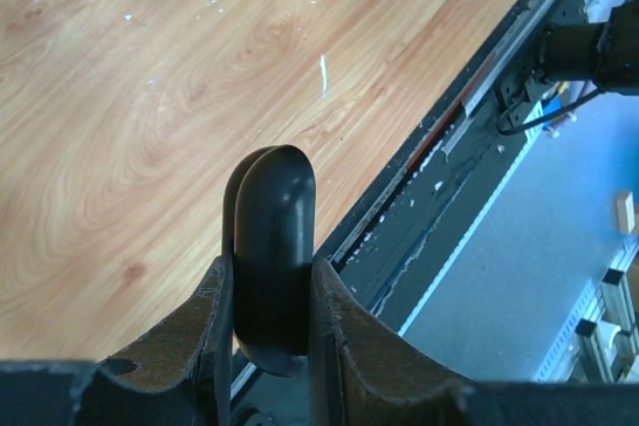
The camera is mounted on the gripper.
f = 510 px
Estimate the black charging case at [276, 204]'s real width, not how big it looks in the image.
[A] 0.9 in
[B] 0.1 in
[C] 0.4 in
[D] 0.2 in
A
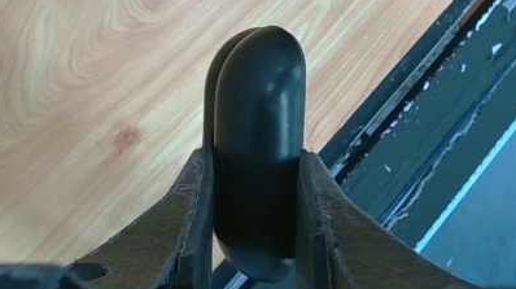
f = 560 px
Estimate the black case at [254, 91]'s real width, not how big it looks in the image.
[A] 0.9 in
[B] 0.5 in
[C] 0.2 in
A
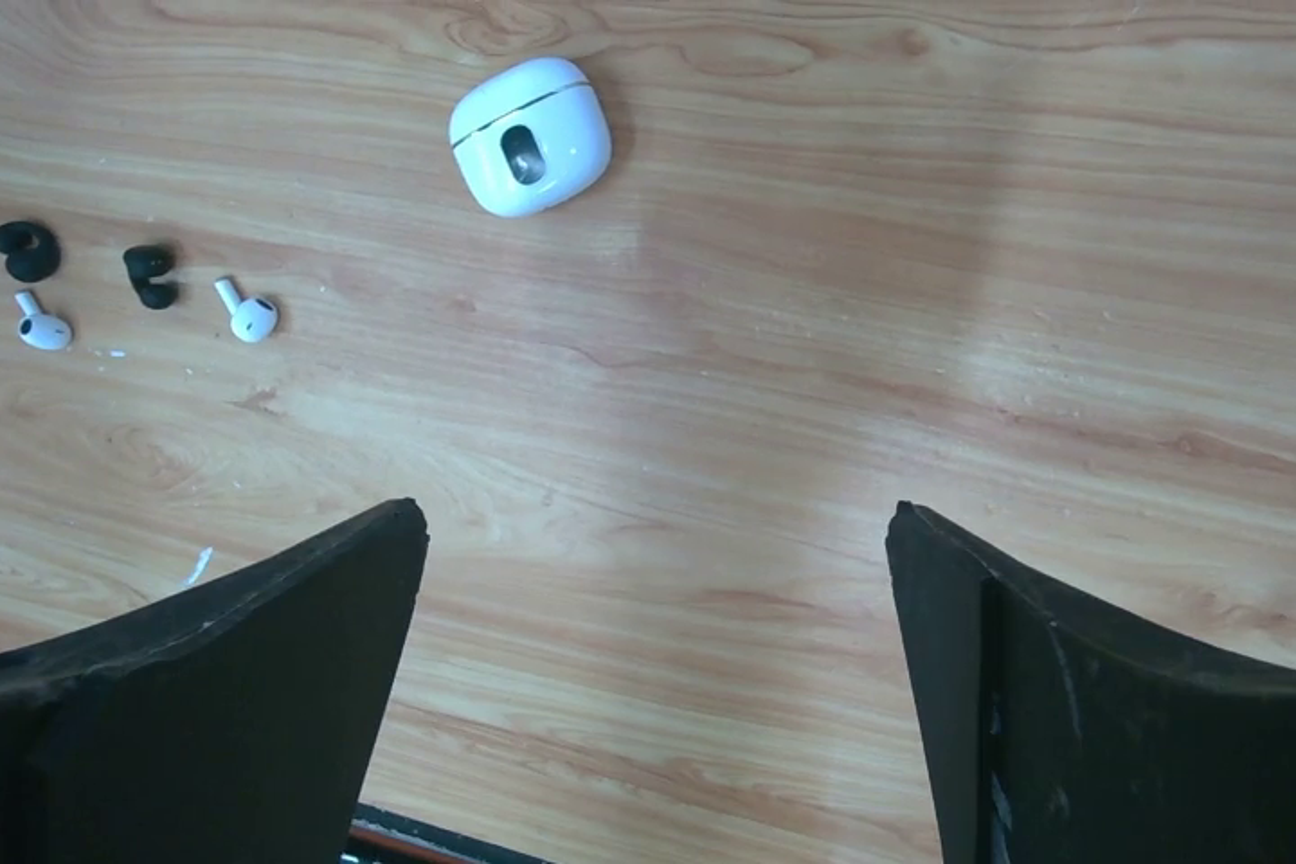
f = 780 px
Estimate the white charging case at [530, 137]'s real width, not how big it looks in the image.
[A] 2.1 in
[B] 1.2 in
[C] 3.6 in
A
